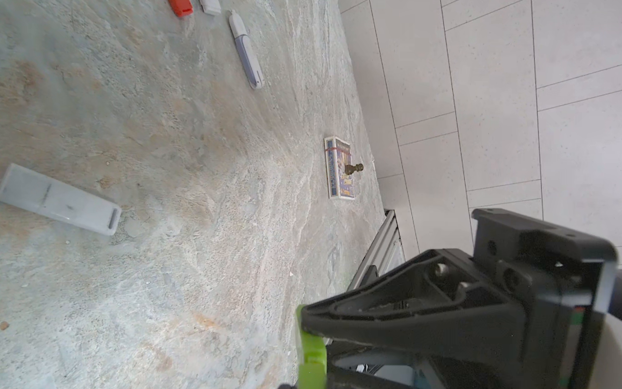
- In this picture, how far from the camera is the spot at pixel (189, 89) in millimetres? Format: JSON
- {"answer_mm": 260}
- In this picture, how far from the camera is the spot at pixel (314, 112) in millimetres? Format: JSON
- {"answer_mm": 451}
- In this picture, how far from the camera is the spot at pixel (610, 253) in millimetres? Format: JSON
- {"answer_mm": 107}
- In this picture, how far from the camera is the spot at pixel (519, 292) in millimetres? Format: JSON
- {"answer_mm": 112}
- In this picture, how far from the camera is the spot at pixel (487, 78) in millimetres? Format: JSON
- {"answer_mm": 591}
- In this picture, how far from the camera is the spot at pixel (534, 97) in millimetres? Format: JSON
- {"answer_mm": 573}
